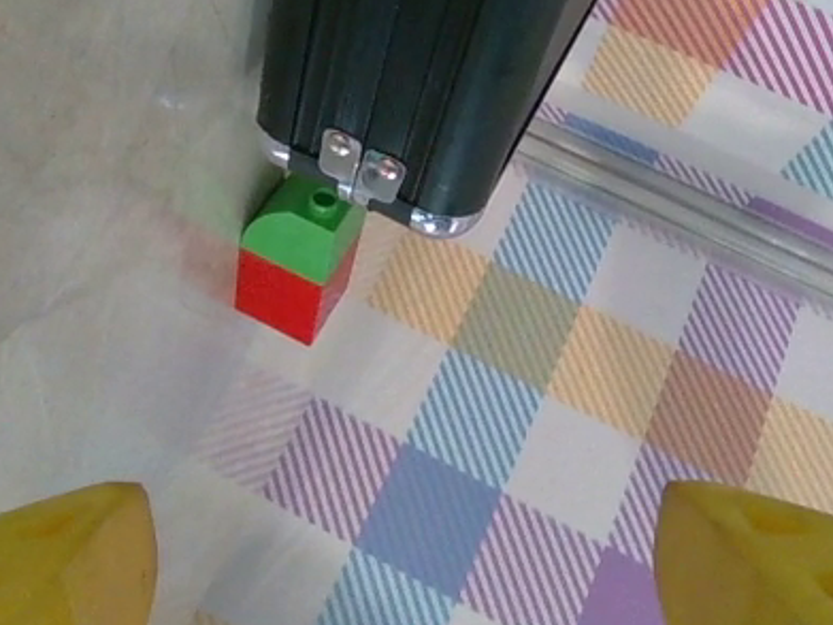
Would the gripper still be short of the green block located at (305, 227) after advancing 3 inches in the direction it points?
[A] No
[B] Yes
B
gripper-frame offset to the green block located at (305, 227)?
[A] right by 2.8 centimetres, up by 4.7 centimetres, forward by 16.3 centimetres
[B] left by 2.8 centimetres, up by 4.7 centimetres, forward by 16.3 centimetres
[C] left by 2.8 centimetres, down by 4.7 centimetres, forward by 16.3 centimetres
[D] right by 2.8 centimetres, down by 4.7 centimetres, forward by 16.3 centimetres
C
